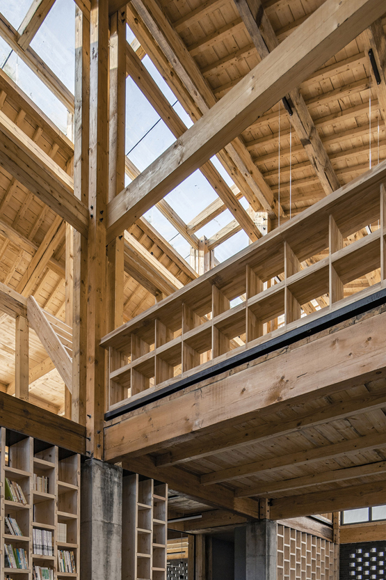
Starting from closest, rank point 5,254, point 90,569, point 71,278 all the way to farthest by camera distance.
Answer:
1. point 90,569
2. point 71,278
3. point 5,254

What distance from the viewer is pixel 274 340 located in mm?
4670

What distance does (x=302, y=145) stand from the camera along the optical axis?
31.2ft

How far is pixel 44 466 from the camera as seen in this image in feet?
18.6

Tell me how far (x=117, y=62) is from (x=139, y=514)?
5121mm

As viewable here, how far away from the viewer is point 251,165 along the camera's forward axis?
32.2 feet

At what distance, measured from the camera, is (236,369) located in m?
4.96

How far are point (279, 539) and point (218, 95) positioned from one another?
22.6 feet

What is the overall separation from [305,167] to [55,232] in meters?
4.04

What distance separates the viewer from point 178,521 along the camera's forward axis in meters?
10.5

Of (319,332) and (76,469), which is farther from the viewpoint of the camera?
(76,469)

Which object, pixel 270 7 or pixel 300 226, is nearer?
pixel 300 226

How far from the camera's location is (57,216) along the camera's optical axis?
375 inches

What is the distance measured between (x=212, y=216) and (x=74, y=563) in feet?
22.0

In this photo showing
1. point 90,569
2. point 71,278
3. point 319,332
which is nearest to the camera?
point 319,332

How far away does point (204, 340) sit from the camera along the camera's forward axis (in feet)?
18.8

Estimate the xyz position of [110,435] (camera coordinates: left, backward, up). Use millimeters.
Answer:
(827, -6190, -1452)

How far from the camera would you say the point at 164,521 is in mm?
6949

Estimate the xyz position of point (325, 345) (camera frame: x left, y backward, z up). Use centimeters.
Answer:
(-90, -427, -38)

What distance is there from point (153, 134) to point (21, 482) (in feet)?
18.4

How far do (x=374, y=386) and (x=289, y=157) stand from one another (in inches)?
222

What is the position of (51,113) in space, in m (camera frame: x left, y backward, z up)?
(1.97, -8.98, 2.45)

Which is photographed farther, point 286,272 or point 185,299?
point 185,299
